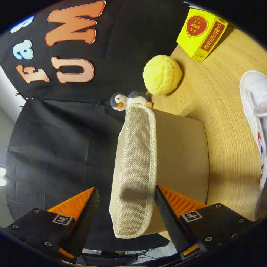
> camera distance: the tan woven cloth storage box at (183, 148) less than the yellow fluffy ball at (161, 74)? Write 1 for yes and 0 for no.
1
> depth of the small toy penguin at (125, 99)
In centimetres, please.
Looks like 58.9 centimetres.
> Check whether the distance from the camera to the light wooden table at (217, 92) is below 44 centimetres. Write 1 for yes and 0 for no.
1
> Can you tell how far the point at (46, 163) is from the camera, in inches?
Close to 33.3 inches.
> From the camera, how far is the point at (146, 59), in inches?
The point at (146, 59) sits about 22.2 inches away.
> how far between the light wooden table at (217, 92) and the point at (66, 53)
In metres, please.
About 0.775 metres.
